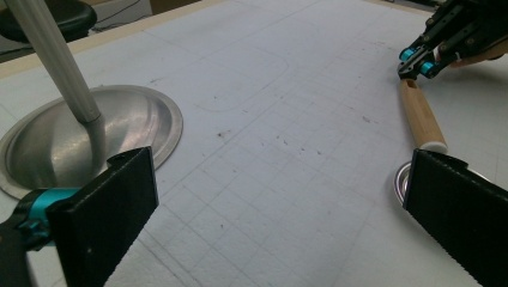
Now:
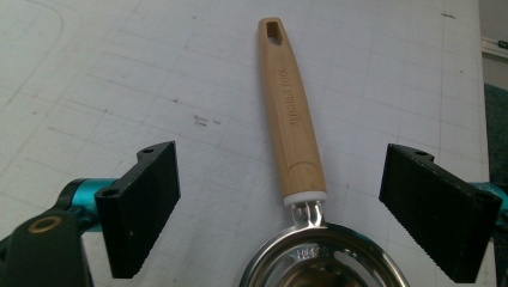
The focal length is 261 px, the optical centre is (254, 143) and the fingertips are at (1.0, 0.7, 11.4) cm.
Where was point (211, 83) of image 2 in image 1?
[371, 105]
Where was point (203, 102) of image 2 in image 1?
[367, 112]
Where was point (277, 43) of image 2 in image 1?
[414, 88]
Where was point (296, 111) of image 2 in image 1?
[427, 112]
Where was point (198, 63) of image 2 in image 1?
[363, 95]
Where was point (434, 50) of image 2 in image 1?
out of view
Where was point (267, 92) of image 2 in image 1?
[409, 109]
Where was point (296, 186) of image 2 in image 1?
[428, 139]
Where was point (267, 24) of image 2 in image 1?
[407, 81]
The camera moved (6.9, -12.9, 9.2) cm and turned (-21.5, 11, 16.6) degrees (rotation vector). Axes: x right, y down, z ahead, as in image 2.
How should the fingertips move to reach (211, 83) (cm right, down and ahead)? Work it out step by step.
In image 1: (371, 105)
Lens distortion: small
With the camera's turn undone = (371, 105) rotated by (21.5, -11, -16.6) degrees = (297, -29)
Disparity in y = -29 - 83 = -112 px
Pixels from centre = -29 - 143 = -172 px
Depth = (focal length * move down - pixels from centre * move ahead) / disparity = (261 * (-12.9) - (-172) * 9.2) / (-112) = (-3366.9 - (-1582.4)) / (-112) = -1784.5 / (-112) = 15.9 cm
Right of the camera = (x - centre x) * depth / focal length = (211 - 254) * 15.9 / 261 = -2.6 cm
Down from the camera = (y - centre y) * depth / focal length = (83 - 143) * 15.9 / 261 = -3.7 cm
From the fingertips = (right, down, depth) - fingertips = (-2.6, -3.7, 15.9) - (1.0, 0.7, 11.4) = (-3.6, -4.4, 4.5) cm
Between the fingers? no
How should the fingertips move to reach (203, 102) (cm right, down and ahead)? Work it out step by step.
In image 1: (367, 112)
Lens distortion: small
With the camera's turn undone = (367, 112) rotated by (21.5, -11, -16.6) degrees = (294, -19)
Disparity in y = -19 - 102 = -121 px
Pixels from centre = -19 - 143 = -162 px
Depth = (focal length * move down - pixels from centre * move ahead) / disparity = (261 * (-12.9) - (-162) * 9.2) / (-121) = (-3366.9 - (-1490.4)) / (-121) = -1876.5 / (-121) = 15.5 cm
Right of the camera = (x - centre x) * depth / focal length = (203 - 254) * 15.5 / 261 = -3.0 cm
Down from the camera = (y - centre y) * depth / focal length = (102 - 143) * 15.5 / 261 = -2.4 cm
From the fingertips = (right, down, depth) - fingertips = (-3.0, -2.4, 15.5) - (1.0, 0.7, 11.4) = (-4.0, -3.1, 4.1) cm
Between the fingers? no
